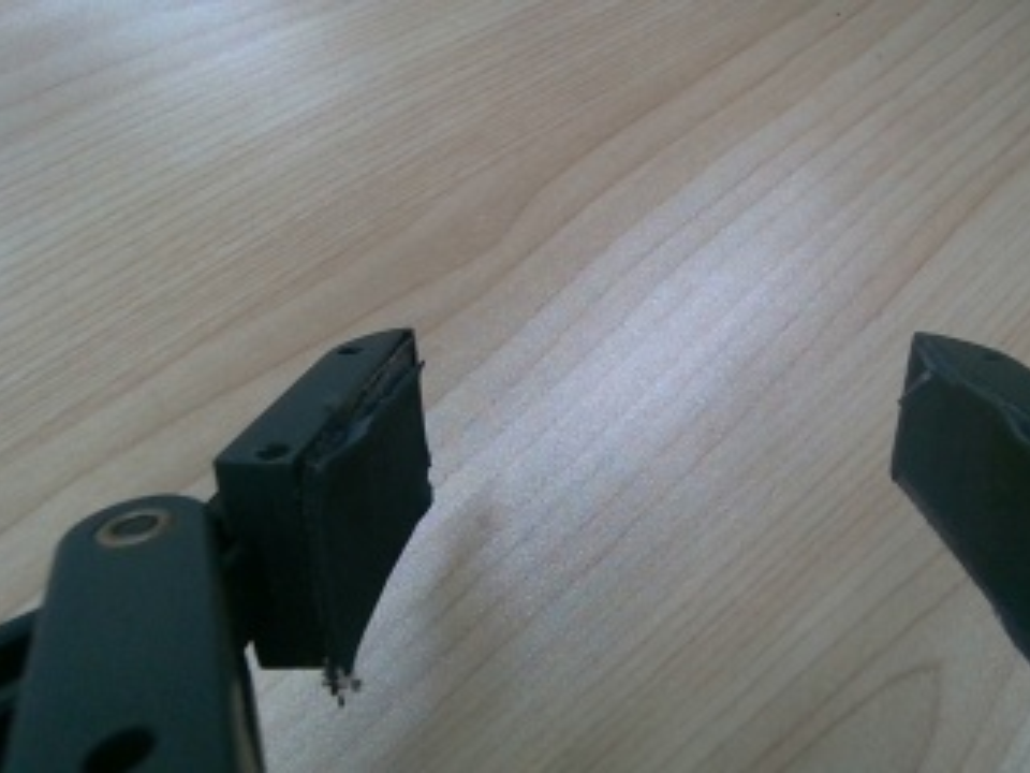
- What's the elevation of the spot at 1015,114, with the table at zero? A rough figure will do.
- Its height is 0 centimeters.
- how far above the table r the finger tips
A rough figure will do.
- I'd estimate 4 centimeters.
